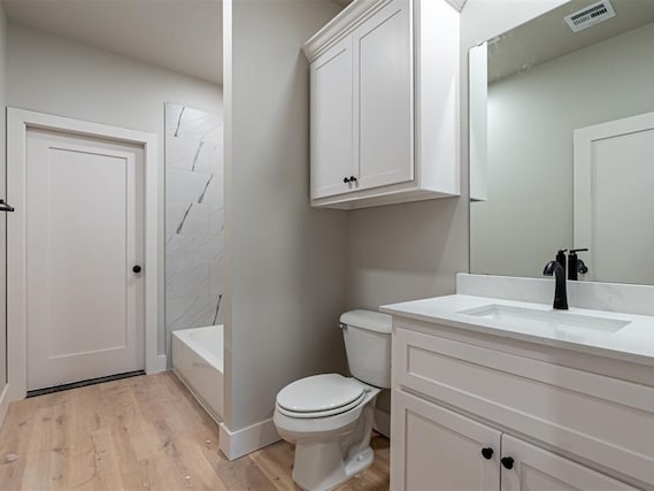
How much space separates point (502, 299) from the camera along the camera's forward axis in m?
1.53

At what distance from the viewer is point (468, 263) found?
1.66m

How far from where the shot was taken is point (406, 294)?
1.95 metres

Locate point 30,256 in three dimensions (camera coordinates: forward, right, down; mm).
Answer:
(2631, -2133, 83)

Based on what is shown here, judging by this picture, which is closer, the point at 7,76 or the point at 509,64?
the point at 509,64

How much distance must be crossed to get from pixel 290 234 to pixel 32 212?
78.5 inches

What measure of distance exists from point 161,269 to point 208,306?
53 cm

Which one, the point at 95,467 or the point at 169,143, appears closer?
the point at 95,467

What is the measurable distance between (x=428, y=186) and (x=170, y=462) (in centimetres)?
180

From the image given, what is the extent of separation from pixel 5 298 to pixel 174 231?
1.18 meters

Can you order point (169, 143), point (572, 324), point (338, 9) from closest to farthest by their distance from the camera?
point (572, 324)
point (338, 9)
point (169, 143)

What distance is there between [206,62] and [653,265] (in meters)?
3.15

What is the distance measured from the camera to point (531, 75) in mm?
1513

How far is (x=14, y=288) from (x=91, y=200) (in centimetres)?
79

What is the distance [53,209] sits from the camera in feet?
8.89

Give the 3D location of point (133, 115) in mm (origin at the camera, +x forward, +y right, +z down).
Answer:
(2947, -1562, -1051)

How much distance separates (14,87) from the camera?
2.52 m

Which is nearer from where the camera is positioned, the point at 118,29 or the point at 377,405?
the point at 377,405

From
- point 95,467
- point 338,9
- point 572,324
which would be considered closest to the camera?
point 572,324

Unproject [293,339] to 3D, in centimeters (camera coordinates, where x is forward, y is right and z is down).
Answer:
(208, -19, 54)

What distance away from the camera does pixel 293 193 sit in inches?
82.2

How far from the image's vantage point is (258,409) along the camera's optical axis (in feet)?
6.34

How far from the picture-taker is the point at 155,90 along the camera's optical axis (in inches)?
120
